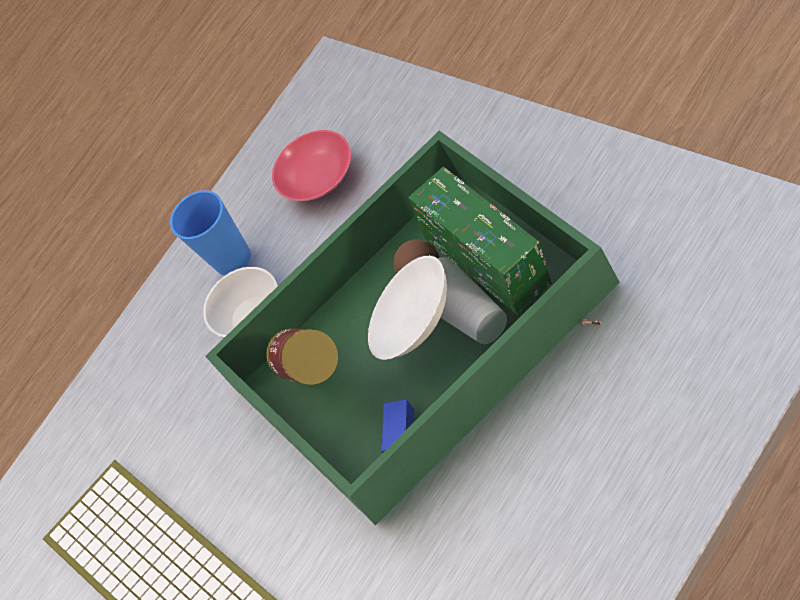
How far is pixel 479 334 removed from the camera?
2181 millimetres

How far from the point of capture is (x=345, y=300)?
7.661 feet

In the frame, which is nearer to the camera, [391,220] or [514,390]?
[514,390]

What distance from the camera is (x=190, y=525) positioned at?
87.78 inches

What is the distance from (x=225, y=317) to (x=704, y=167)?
2.055 feet

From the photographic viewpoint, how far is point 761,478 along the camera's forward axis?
275.2 centimetres

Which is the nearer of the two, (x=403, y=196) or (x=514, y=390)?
(x=514, y=390)

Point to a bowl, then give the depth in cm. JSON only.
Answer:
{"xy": [408, 308], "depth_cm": 223.1}

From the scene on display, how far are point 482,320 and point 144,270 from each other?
139.2 centimetres

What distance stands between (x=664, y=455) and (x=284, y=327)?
1.722 feet

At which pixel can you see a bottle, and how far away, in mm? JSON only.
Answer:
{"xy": [302, 355], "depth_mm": 2119}

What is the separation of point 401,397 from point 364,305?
151 mm

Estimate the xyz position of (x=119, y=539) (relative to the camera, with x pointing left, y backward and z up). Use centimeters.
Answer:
(33.5, -225.3, -28.6)

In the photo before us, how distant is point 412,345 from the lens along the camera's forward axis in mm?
2138

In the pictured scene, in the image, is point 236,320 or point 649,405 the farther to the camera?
point 236,320

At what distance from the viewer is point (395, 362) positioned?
2255mm

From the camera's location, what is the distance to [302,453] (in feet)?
7.252

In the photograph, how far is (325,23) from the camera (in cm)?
360.7

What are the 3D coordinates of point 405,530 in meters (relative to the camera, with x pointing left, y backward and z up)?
(-0.006, -2.128, -0.260)
